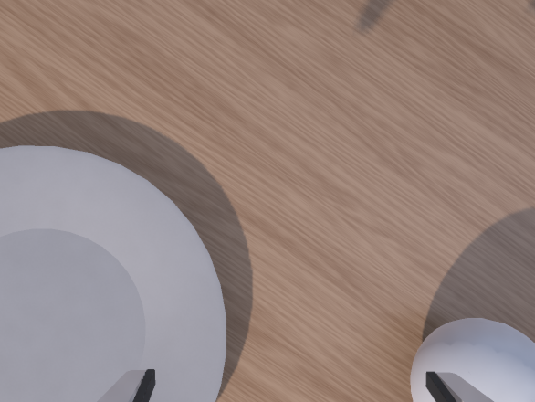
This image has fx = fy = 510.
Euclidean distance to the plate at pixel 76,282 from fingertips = 6 inches
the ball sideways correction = 4 inches right
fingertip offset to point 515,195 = 6 inches right / 1 inch up / 6 inches forward
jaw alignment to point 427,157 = 4 inches right / 2 inches up
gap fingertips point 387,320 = 6 inches
